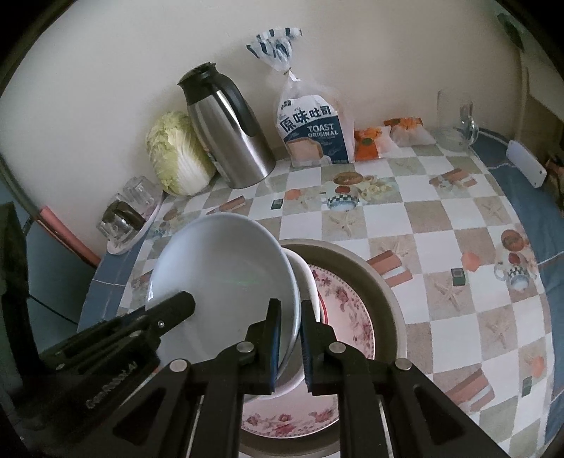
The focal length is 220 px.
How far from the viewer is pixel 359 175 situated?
14.20 inches

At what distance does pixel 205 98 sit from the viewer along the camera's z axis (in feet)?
0.983

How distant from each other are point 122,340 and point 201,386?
0.159 feet

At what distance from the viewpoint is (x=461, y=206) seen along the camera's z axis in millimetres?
255

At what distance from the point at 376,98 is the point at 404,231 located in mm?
319

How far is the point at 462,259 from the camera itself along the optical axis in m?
0.217

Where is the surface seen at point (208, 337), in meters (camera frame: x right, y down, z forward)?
(-0.057, 0.066, 0.143)

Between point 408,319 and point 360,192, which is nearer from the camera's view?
point 408,319

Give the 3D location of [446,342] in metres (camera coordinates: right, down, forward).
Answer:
(0.181, 0.107, 0.176)

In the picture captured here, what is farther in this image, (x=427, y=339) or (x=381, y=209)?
(x=381, y=209)

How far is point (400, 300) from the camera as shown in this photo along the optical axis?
22.6 cm

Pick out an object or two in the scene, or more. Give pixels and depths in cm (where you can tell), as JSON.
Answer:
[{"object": "glass mug", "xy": [458, 123]}, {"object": "floral plate", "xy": [345, 303], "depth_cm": 20.4}, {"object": "dark plate", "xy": [381, 282], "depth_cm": 19.0}, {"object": "white bowl", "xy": [303, 278], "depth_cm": 13.5}]

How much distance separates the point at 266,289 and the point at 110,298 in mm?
532

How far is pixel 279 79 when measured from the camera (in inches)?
14.00

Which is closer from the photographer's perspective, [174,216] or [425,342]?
[425,342]

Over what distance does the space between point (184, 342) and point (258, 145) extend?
1.274 feet

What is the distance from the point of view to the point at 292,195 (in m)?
0.384

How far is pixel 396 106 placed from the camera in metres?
0.364
